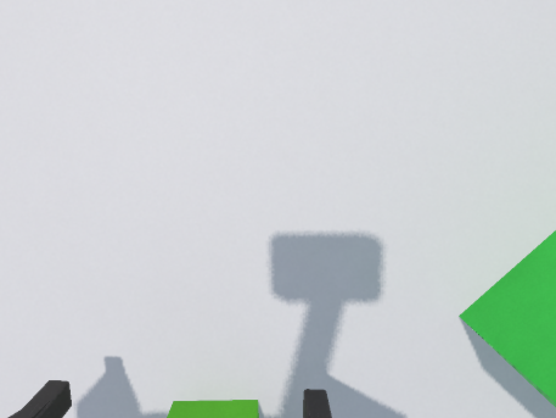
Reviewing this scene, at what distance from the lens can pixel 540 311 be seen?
13.8 cm

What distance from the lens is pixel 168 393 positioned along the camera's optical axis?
0.172 m

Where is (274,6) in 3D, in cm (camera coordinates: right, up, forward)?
(-0.2, 7.5, 14.9)

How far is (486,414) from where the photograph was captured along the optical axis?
17.5cm

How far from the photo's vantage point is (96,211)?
15.9 cm

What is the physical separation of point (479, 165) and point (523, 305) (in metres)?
0.056

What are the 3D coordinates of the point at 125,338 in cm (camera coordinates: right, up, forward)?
(-6.9, -5.9, 16.8)

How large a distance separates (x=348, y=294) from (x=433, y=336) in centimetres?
4.3

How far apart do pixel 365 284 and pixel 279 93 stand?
87 mm

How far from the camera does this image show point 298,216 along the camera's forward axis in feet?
0.527

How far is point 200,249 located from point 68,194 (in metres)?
0.060

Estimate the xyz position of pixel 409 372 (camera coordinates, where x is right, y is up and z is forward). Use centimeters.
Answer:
(5.9, -7.4, 17.2)

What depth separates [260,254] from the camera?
0.163 meters

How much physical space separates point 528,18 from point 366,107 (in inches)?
2.56

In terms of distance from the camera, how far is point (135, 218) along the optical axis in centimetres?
16.0

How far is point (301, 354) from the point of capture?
17.0 centimetres

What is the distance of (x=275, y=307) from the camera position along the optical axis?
166 millimetres
